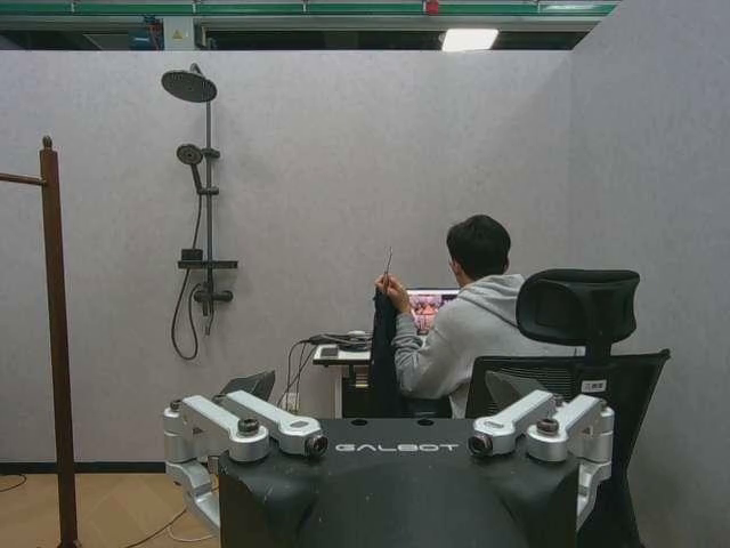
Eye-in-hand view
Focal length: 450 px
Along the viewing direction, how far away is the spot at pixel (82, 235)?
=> Approx. 2.29 m.
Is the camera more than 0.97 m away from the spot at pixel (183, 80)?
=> Yes.
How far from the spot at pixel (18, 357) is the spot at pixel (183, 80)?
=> Approx. 1.69 m.
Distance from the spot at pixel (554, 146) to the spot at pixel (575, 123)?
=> Approx. 0.14 m.
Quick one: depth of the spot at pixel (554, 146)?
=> Approx. 2.26 m.
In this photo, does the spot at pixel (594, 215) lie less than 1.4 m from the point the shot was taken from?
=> No.
